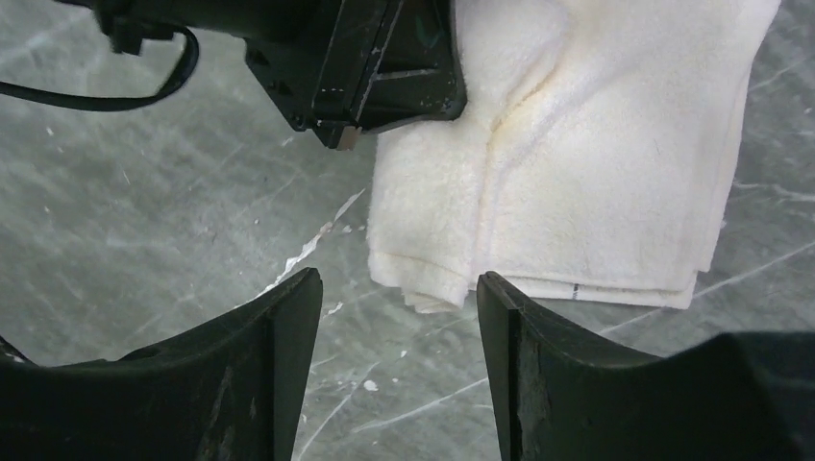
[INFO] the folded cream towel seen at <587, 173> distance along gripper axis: 3 in
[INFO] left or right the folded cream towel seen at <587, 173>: right
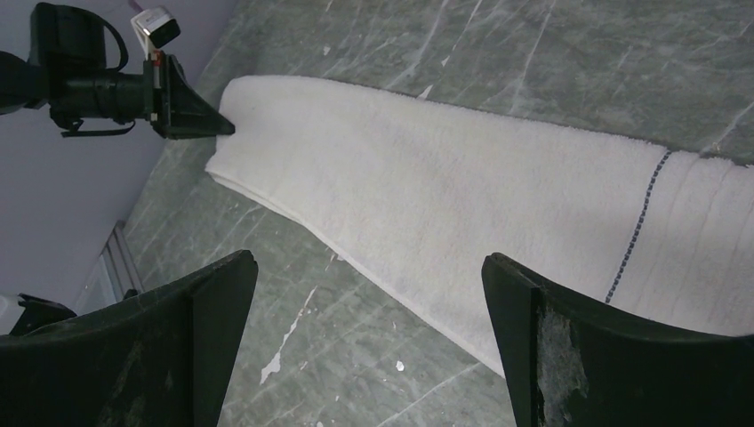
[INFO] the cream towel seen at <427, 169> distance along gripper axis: 6 in
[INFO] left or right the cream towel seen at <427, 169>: right
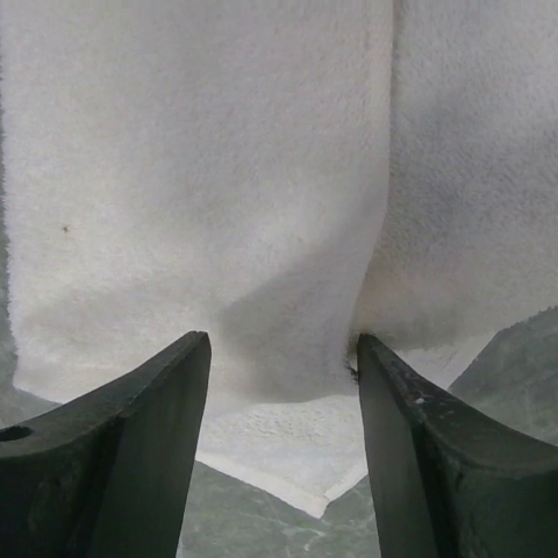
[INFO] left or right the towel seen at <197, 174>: left
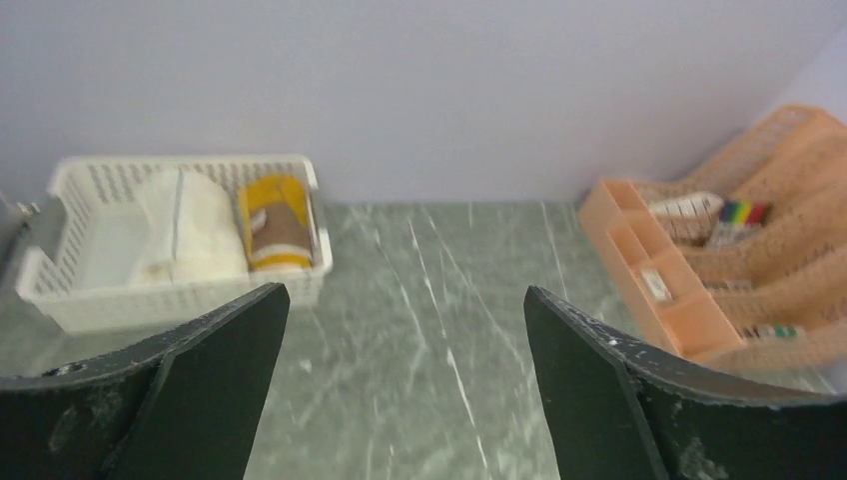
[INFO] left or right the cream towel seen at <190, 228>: left
